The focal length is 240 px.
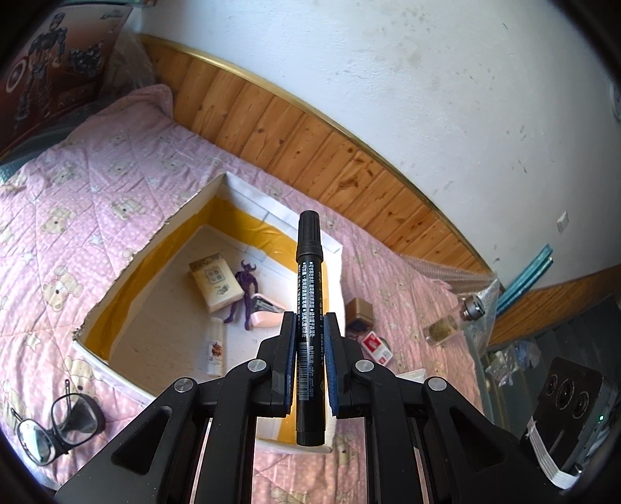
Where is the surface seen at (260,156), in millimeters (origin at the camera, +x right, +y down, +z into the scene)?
(-134, -288, 632)

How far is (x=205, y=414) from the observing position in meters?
0.063

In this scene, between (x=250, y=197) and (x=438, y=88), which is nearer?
(x=250, y=197)

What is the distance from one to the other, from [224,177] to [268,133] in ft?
1.113

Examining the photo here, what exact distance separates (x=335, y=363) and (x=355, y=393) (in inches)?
0.59

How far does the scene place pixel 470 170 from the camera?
602mm

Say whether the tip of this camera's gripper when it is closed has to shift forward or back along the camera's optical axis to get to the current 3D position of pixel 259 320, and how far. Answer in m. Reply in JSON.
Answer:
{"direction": "forward", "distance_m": 0.193}

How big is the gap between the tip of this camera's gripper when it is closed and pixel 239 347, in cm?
21.2

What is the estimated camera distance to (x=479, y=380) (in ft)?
2.091

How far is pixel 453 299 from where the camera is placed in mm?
896

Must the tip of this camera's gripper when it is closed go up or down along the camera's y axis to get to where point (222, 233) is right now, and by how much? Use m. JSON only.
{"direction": "up", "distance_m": 0.075}

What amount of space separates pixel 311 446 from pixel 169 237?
251mm

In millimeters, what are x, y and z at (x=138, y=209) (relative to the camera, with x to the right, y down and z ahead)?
(-287, -82, 329)

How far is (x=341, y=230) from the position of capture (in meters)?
0.686

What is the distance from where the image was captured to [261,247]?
0.405m

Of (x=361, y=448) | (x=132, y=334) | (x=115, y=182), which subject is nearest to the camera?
(x=132, y=334)

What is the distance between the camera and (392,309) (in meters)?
0.587

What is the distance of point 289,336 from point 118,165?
0.498 metres

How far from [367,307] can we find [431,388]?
0.400 meters

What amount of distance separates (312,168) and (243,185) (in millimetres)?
367

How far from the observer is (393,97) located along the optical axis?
19.71 inches

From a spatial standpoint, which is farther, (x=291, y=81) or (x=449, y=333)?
(x=449, y=333)

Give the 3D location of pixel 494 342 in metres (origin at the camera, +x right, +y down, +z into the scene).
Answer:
(1.400, 0.640, 1.306)

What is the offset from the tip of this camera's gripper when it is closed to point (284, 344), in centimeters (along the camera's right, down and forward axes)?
(-0.9, 0.1, -3.8)

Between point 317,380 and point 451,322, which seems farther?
point 451,322

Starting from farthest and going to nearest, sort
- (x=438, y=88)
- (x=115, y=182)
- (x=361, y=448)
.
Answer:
(x=438, y=88), (x=115, y=182), (x=361, y=448)

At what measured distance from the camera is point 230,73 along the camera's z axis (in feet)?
1.539
